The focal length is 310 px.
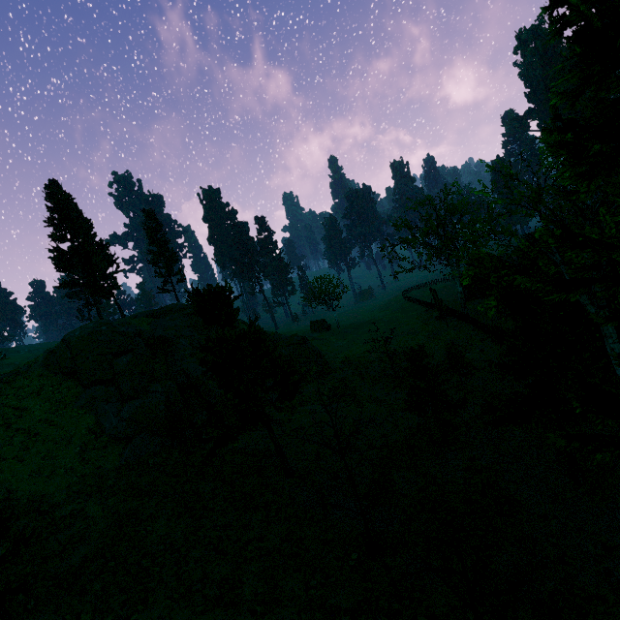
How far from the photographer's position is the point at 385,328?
158 feet

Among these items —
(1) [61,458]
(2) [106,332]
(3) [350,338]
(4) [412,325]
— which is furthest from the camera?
(3) [350,338]

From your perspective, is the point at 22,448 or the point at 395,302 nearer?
the point at 22,448

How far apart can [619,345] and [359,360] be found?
75.8 ft

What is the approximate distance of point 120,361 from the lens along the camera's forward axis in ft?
81.3

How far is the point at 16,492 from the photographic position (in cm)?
1931

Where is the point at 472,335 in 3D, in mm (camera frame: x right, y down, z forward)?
(18124, 2867, 34625)

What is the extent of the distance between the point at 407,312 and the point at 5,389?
2066 inches

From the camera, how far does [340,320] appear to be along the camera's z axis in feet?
241

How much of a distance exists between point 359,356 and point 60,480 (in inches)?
1136

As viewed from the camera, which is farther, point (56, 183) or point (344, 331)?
point (344, 331)

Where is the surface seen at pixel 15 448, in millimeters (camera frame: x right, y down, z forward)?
(-20027, 9372, 21047)

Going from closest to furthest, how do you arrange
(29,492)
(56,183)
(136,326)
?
1. (29,492)
2. (136,326)
3. (56,183)

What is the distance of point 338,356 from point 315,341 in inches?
316

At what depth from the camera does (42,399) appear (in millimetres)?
23438

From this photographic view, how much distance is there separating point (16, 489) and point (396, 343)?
36.3 m

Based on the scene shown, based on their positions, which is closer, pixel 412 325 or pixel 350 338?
pixel 412 325

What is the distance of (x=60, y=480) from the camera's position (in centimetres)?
2016

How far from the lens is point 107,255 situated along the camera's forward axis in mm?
41812

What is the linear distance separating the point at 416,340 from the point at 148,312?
110 feet

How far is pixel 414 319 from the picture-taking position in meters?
48.1

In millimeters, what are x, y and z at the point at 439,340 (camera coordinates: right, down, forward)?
(15345, 3621, 36781)

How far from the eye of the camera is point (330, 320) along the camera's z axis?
77625mm
